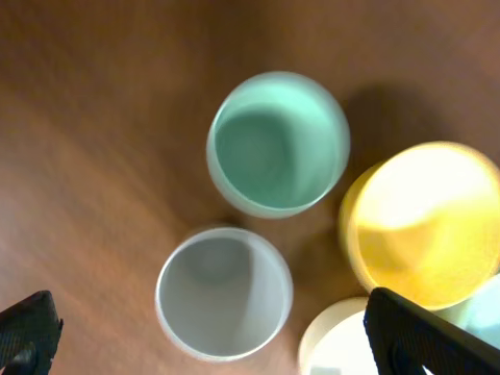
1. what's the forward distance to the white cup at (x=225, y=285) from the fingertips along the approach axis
14.5 centimeters
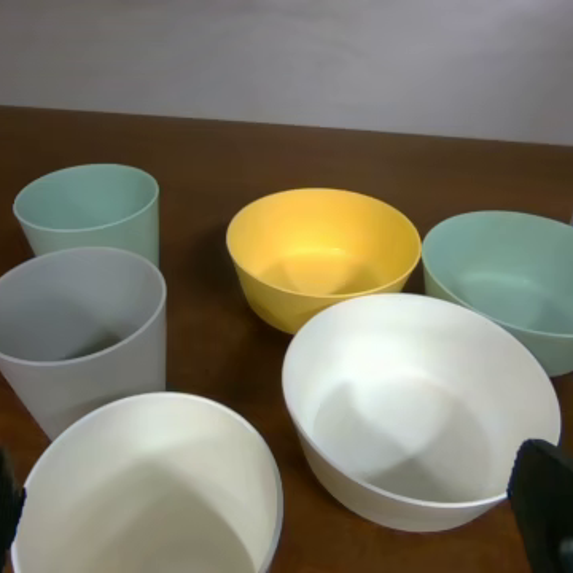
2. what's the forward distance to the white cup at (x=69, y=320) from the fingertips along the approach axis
15.4 centimeters
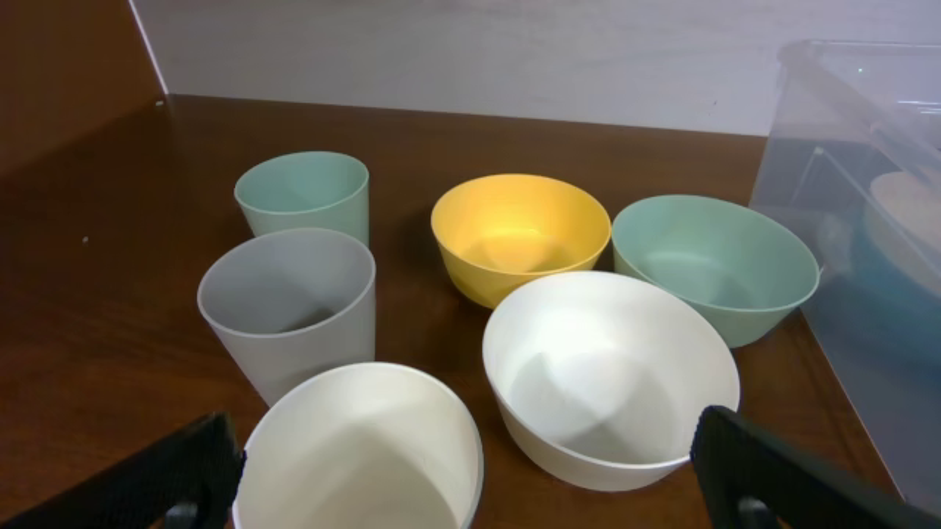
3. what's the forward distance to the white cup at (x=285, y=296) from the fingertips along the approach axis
15.4 centimeters
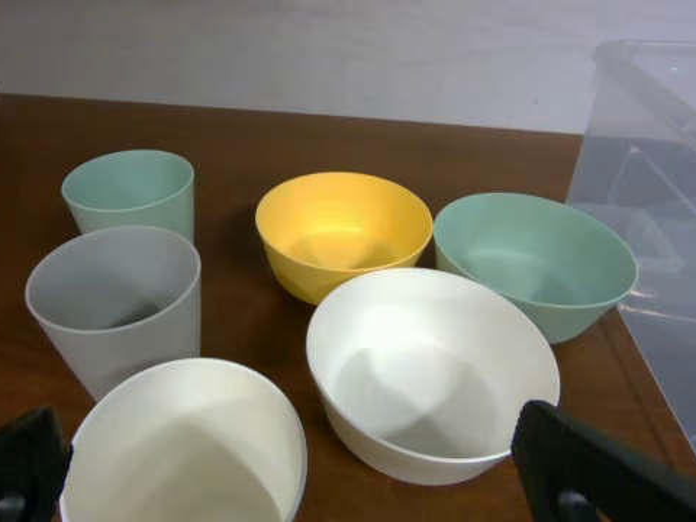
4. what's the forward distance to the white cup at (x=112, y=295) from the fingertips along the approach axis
15.5 centimeters
